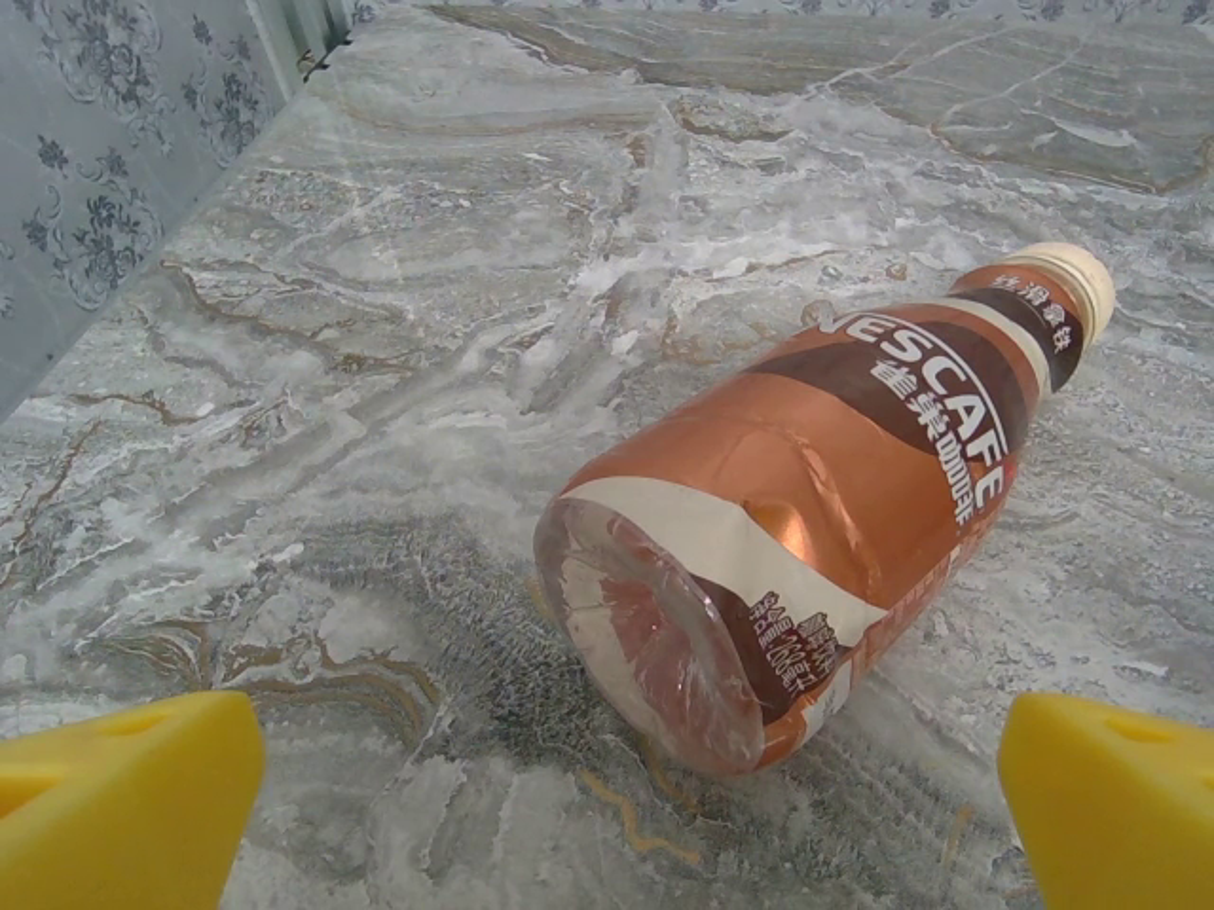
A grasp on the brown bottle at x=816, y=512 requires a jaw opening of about five centimetres.
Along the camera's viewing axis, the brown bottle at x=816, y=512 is eleven centimetres out.
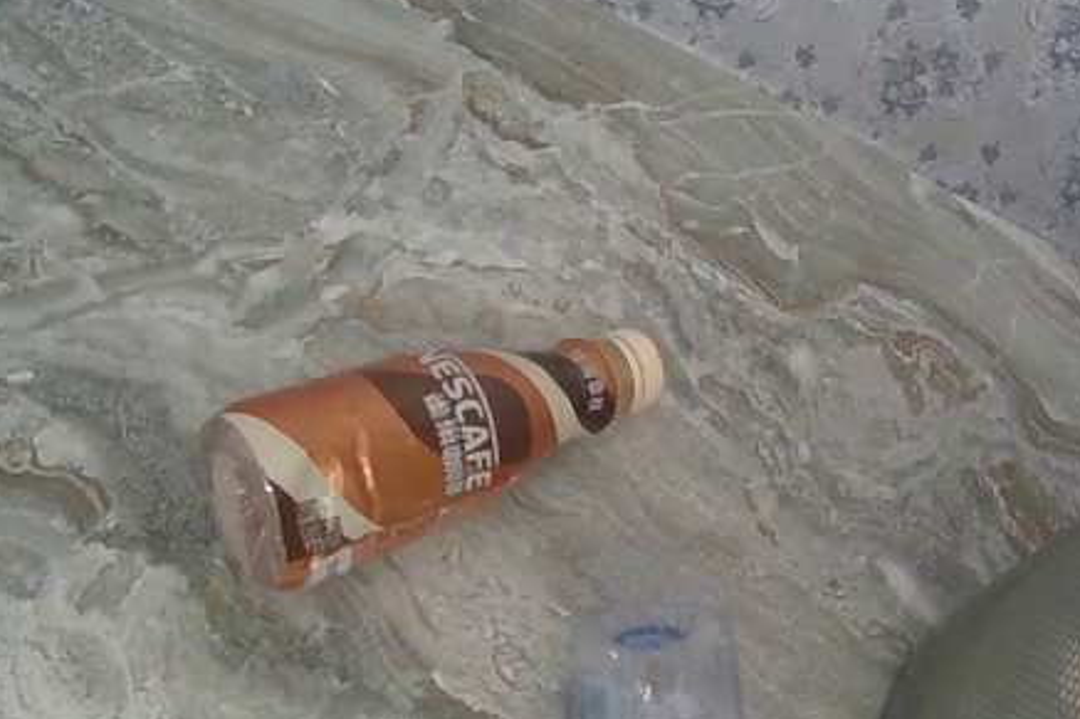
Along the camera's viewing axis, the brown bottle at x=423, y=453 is twenty-nine centimetres out.
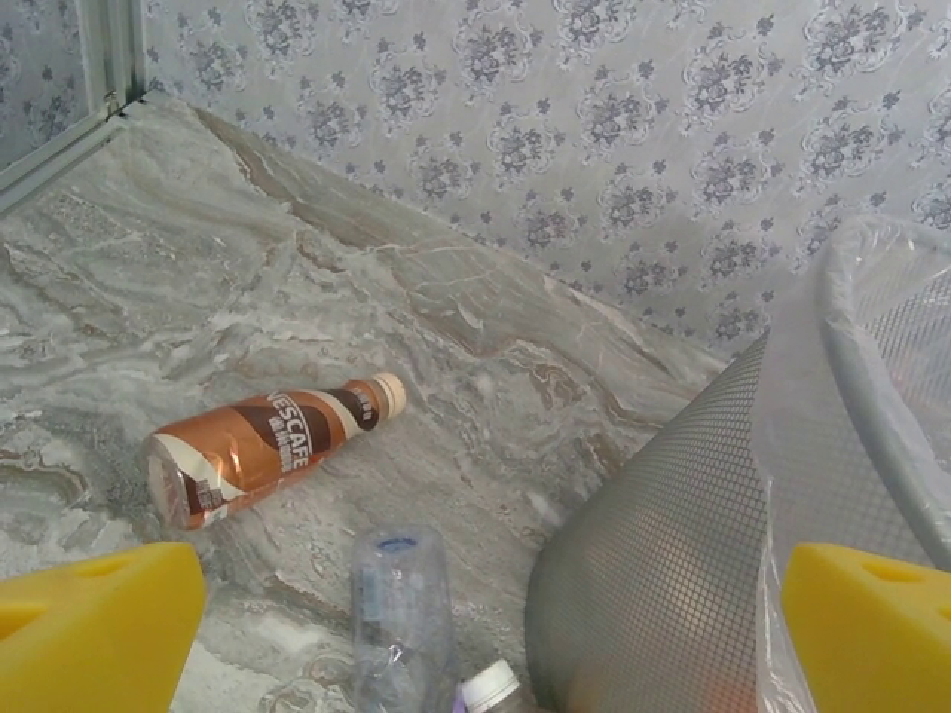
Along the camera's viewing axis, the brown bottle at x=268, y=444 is thirty-two centimetres out.
